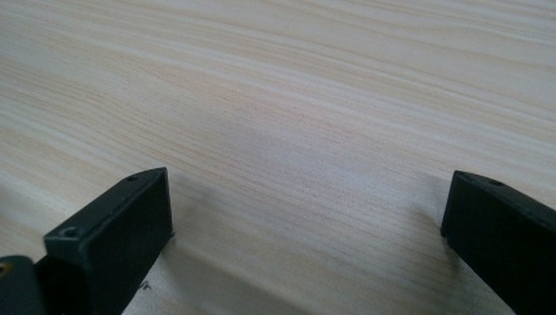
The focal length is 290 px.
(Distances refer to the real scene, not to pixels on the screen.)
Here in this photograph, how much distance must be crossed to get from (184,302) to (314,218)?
0.166 ft

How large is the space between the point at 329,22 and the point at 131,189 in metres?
0.124

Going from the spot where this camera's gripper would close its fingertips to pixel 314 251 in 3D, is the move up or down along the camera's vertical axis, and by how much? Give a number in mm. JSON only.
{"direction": "down", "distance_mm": 23}

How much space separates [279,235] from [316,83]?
0.069 meters

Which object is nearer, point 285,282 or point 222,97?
point 285,282

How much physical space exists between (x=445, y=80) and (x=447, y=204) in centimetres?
7.0

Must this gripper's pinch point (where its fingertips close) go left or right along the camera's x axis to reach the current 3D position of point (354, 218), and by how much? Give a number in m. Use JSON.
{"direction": "right", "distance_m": 0.019}

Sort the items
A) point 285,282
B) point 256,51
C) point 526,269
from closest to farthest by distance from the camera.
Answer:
point 526,269 → point 285,282 → point 256,51

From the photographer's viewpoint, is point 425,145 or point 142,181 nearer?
point 142,181

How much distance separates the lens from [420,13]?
0.147 m

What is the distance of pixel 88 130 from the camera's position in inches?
4.63

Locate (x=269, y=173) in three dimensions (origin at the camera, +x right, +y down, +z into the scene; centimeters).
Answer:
(-0.3, 0.6, 10.9)

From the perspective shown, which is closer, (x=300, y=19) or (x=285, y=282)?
(x=285, y=282)

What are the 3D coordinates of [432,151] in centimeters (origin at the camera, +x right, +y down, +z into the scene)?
(6.2, -0.3, 11.3)

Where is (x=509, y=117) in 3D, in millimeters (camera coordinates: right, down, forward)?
(98, -17, 119)

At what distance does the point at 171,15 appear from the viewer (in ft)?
0.486

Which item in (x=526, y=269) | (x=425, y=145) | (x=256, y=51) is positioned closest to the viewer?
(x=526, y=269)

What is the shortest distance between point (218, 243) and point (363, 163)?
0.062 metres

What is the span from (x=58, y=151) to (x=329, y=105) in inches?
4.43

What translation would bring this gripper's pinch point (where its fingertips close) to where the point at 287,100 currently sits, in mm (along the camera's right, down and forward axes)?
(-4, -33, 11)

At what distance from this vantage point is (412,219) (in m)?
0.101

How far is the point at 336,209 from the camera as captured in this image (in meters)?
0.103

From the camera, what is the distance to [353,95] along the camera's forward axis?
0.125 meters

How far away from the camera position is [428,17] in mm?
145

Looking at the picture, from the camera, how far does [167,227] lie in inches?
3.44

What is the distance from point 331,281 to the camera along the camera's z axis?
9.3 cm

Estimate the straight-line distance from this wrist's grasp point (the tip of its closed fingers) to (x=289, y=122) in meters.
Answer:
0.024
